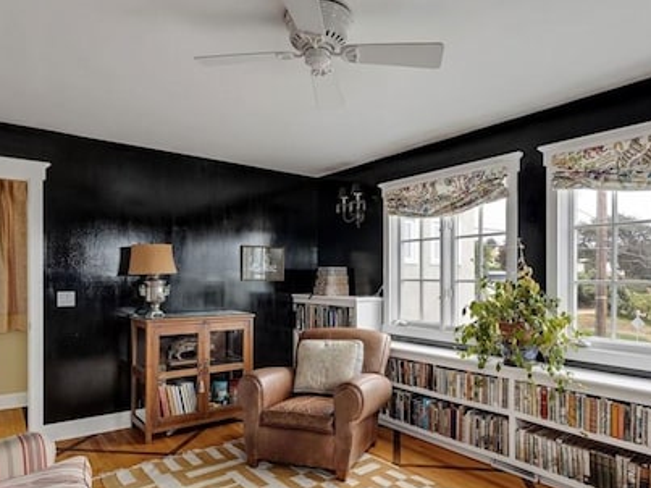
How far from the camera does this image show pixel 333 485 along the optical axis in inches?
107

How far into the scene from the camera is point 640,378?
258cm

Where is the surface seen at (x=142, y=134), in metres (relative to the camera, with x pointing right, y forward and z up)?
(-1.43, 3.76, 0.85)

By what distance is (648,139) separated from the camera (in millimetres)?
2633

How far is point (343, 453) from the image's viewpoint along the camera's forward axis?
9.09 ft

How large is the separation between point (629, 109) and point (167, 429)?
3.85 metres

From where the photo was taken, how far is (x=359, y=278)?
185 inches

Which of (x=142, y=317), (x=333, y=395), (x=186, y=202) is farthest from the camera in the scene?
(x=186, y=202)

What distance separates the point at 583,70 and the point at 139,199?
3.40m

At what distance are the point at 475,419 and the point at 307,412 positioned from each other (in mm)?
1179

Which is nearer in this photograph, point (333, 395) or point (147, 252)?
point (333, 395)

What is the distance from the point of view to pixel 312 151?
4186 mm

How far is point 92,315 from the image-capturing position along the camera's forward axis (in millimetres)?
3776

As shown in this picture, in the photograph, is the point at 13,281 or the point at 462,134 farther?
the point at 13,281

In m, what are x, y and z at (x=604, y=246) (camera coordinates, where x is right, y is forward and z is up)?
(1.78, 2.92, -0.02)

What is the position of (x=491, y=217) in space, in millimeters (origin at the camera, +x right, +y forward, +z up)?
(1300, 3605, 199)

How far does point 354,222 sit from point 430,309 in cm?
127

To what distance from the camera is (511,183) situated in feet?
11.0

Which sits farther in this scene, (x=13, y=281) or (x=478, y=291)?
(x=13, y=281)

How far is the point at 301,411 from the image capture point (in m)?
2.89

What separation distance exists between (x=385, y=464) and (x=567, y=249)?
1904 mm

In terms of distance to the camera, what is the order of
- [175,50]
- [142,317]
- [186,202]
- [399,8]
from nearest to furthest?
1. [399,8]
2. [175,50]
3. [142,317]
4. [186,202]

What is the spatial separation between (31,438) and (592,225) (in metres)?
3.30
